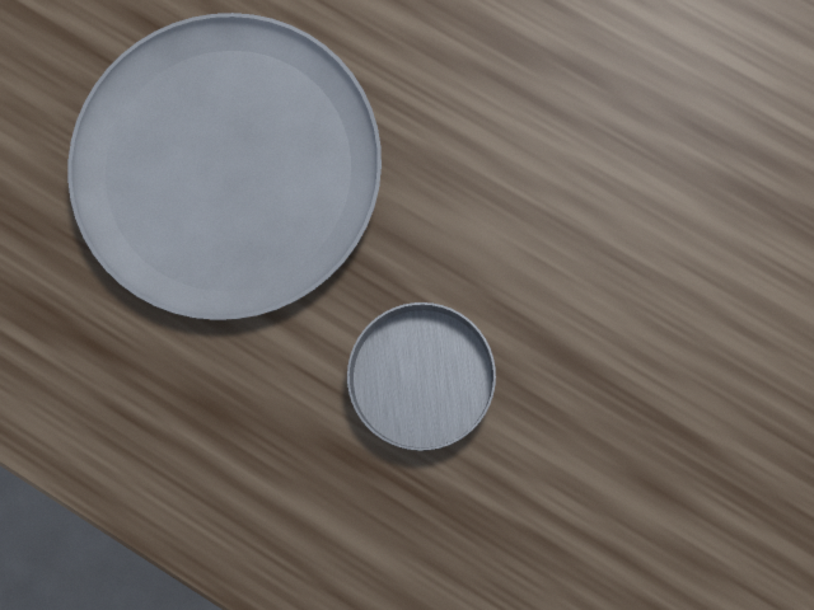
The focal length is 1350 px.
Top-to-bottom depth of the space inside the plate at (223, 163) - 1cm
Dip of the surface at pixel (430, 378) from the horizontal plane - 0 deg
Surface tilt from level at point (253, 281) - 2 deg
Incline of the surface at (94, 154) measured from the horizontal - 23 deg
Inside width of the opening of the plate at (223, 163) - 15cm
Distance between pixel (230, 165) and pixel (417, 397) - 14cm
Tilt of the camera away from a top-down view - 9 deg
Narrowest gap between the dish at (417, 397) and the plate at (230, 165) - 3cm
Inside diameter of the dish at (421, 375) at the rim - 7cm
